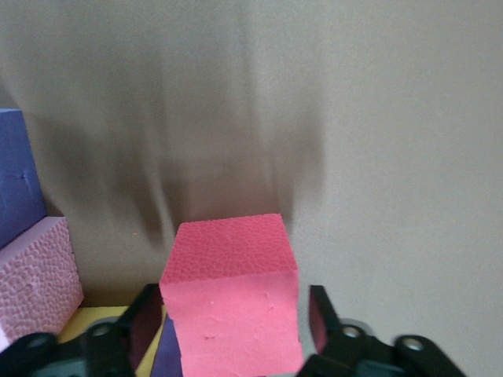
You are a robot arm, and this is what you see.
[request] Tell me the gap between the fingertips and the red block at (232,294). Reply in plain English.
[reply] Measured from the fingertips, the red block at (232,294) is 4.2 centimeters away.
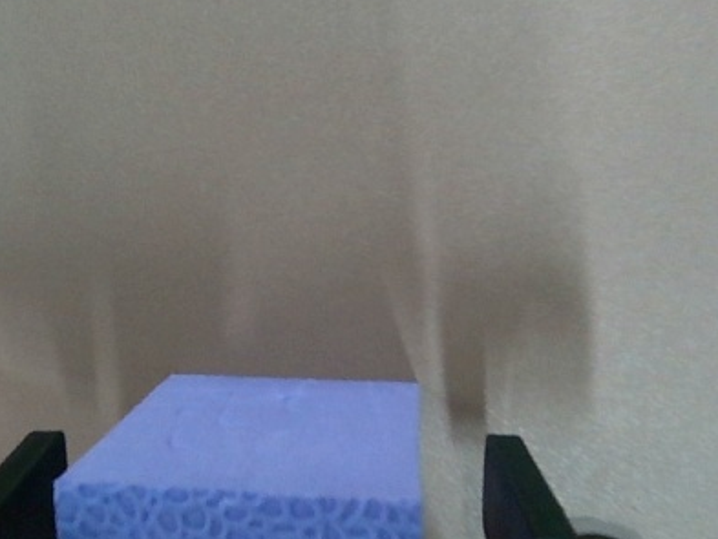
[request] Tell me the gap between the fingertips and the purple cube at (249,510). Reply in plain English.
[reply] Measured from the fingertips, the purple cube at (249,510) is 5.6 centimeters away.
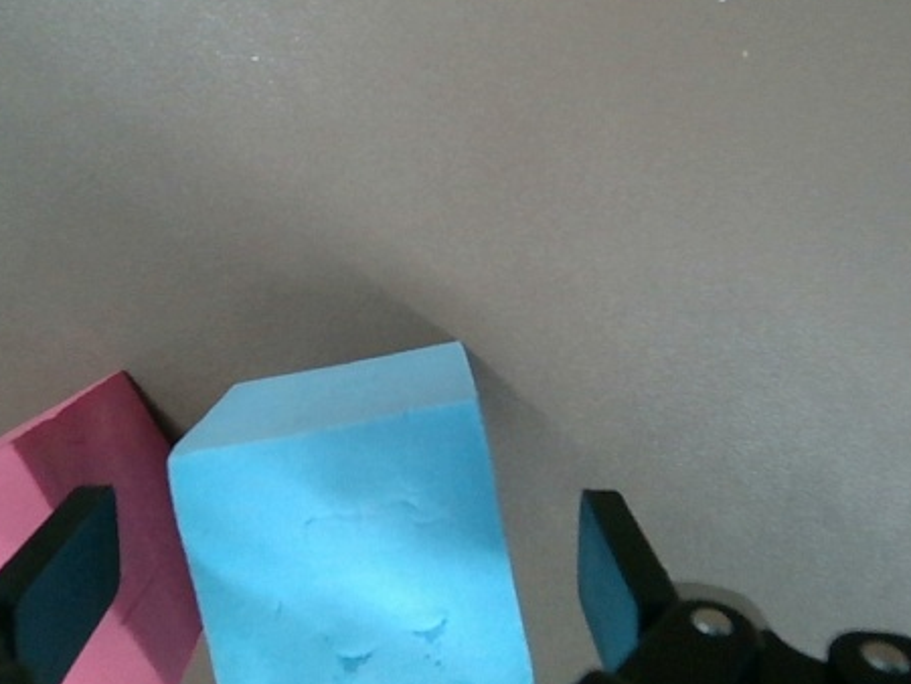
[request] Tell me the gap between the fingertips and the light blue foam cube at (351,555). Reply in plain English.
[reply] Measured from the fingertips, the light blue foam cube at (351,555) is 1.7 centimeters away.
